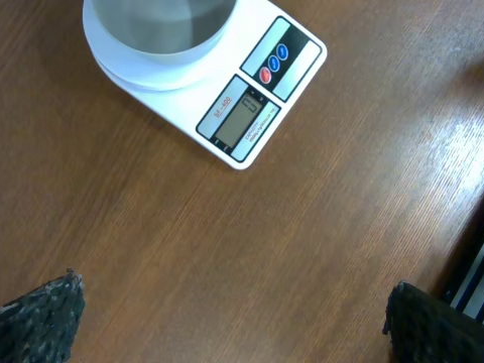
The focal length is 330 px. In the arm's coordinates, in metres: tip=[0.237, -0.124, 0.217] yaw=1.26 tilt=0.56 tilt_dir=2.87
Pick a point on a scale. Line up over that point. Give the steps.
Scale: at (225, 96)
Spot straight below the gripper: (244, 239)
Gap right in the picture ~ -0.020 m
Gap up in the picture ~ 0.137 m
Picture right, in the arm's axes = (cos(yaw), sin(yaw)) = (cos(1.26), sin(1.26)) = (0.306, 0.952)
Picture up, in the arm's axes = (-sin(yaw), cos(yaw)) = (-0.952, 0.306)
Move = gap right * picture right + gap up * picture up = -0.020 * (0.306, 0.952) + 0.137 * (-0.952, 0.306) = (-0.137, 0.023) m
Target = tip + move = (0.237, -0.124) + (-0.137, 0.023) = (0.100, -0.101) m
Distance to move = sqrt((-0.137)**2 + 0.023**2) = 0.139 m
Already lined up (within 0.02 m)? 0.139 >= 0.02, so no
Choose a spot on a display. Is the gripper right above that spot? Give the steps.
Display: at (245, 111)
Spot straight below the gripper: (244, 239)
Gap right in the picture ~ -0.001 m
Gap up in the picture ~ 0.123 m
Picture right, in the arm's axes = (cos(yaw), sin(yaw)) = (cos(1.26), sin(1.26)) = (0.306, 0.952)
Picture up, in the arm's axes = (-sin(yaw), cos(yaw)) = (-0.952, 0.306)
Move = gap right * picture right + gap up * picture up = -0.001 * (0.306, 0.952) + 0.123 * (-0.952, 0.306) = (-0.117, 0.037) m
Target = tip + move = (0.237, -0.124) + (-0.117, 0.037) = (0.120, -0.087) m
Distance to move = sqrt((-0.117)**2 + 0.037**2) = 0.123 m
Lined up (within 0.02 m)? 0.123 >= 0.02, so no
